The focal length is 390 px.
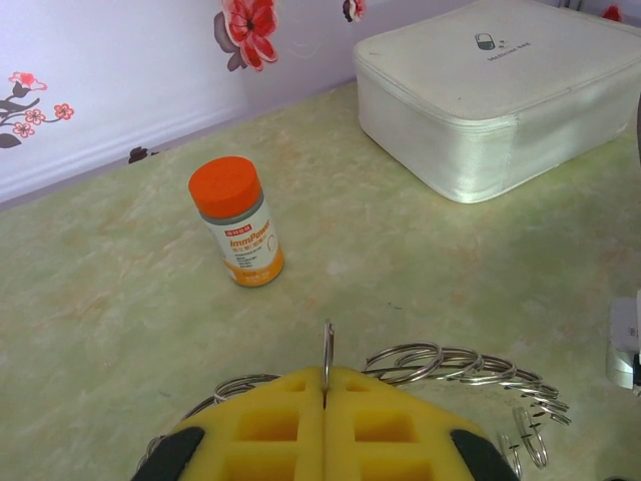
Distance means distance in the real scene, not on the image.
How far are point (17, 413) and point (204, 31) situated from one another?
451 millimetres

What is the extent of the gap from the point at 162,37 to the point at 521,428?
541 mm

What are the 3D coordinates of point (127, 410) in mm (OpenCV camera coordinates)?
(-144, 127, 292)

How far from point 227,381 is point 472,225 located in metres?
0.257

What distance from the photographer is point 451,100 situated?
0.355 meters

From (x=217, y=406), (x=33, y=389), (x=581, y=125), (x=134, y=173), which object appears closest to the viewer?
(x=217, y=406)

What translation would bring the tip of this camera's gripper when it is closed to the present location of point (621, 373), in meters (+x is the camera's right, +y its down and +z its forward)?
(0.129, 0.028, 0.073)

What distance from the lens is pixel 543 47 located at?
1.312ft

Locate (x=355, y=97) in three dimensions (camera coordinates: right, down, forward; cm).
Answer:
(5.0, -20.6, 56.7)

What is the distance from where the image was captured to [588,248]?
338mm

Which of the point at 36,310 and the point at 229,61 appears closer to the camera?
the point at 36,310

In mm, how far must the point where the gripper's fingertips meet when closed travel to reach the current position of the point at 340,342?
219

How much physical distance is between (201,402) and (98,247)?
0.232m

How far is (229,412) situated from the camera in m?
0.070

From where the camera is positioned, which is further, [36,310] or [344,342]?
[36,310]

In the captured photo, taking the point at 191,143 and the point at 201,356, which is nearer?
the point at 201,356

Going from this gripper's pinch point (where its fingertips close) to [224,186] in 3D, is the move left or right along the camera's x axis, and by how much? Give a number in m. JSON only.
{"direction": "left", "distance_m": 0.070}

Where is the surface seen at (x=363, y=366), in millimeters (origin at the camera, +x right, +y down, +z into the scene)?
(31, 93, 291)

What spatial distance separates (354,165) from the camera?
0.459 meters

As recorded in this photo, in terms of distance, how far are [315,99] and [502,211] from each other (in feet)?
1.061

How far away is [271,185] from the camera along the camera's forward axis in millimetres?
452

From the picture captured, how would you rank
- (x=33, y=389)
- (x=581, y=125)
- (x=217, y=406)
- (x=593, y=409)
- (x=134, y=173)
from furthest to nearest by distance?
(x=134, y=173) > (x=581, y=125) > (x=33, y=389) > (x=593, y=409) > (x=217, y=406)

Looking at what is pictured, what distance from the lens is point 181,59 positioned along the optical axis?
0.502 metres

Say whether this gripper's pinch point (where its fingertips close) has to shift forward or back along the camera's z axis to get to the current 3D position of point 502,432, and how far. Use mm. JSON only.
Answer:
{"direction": "forward", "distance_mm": 155}

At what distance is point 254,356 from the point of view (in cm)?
30.9

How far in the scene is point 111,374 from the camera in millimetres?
314

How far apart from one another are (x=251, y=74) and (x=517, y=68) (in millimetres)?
344
